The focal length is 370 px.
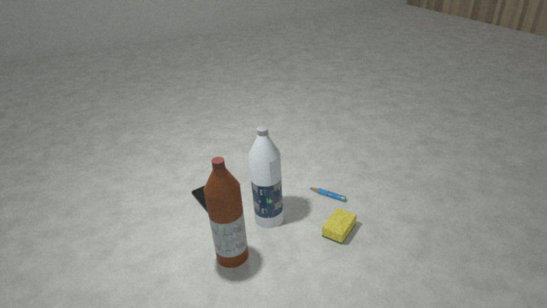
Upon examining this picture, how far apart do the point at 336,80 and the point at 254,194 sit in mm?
1224

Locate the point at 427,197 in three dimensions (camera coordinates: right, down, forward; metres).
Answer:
(0.489, 0.139, 1.174)

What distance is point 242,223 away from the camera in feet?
3.03

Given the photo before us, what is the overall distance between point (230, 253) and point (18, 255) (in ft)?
2.06

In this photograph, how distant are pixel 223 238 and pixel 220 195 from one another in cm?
13.0

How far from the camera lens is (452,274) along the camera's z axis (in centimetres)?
92.0

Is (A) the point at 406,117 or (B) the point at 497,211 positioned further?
(A) the point at 406,117

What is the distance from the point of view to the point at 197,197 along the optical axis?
4.007ft

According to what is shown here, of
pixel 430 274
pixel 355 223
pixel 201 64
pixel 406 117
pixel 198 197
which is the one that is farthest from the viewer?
pixel 201 64

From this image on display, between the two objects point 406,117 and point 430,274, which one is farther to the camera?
point 406,117

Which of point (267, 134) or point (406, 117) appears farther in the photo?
point (406, 117)

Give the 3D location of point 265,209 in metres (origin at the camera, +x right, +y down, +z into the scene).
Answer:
(-0.024, 0.158, 1.054)

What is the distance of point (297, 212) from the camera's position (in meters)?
1.14

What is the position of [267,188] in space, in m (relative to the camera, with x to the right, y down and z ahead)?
(-0.018, 0.095, 1.014)

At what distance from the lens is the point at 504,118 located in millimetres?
1595

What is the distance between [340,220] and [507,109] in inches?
44.47

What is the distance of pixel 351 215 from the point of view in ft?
3.50

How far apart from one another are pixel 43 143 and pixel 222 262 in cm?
113.2

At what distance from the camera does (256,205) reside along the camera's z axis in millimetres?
1066

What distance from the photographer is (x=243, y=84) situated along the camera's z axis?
2.09 meters

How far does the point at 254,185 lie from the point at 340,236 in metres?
0.27

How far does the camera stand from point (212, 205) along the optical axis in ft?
2.84

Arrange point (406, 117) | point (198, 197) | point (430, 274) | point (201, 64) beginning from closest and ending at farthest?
point (430, 274) < point (198, 197) < point (406, 117) < point (201, 64)
